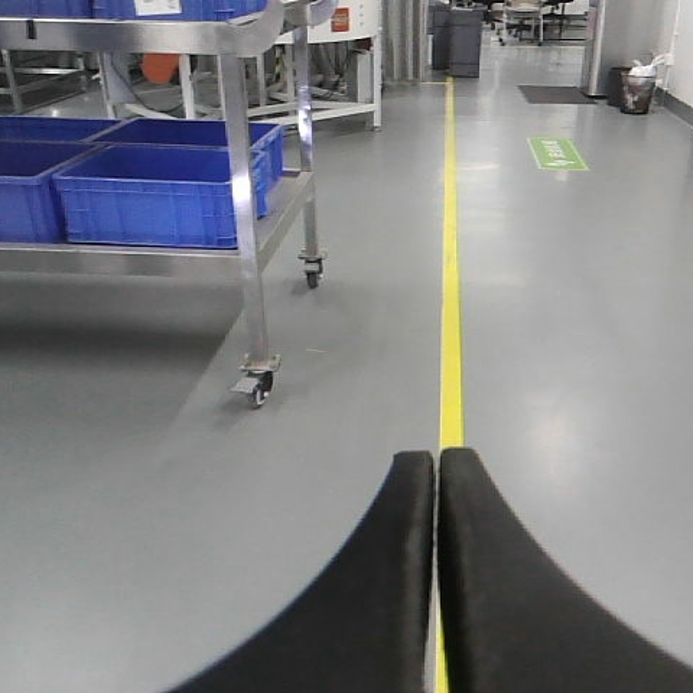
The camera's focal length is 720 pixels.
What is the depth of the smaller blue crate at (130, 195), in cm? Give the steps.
True size ~ 40.2 cm
Edges: (59, 193), (231, 199)
Apparent size = sqrt((231 - 59)**2 + (199 - 193)**2) = 172 px
Distance from the camera = focal length * true size / apparent size = 720 * 40.2 / 172 = 168.3 cm
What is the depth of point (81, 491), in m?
1.50
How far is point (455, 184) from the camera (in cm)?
358.7
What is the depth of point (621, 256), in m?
2.78
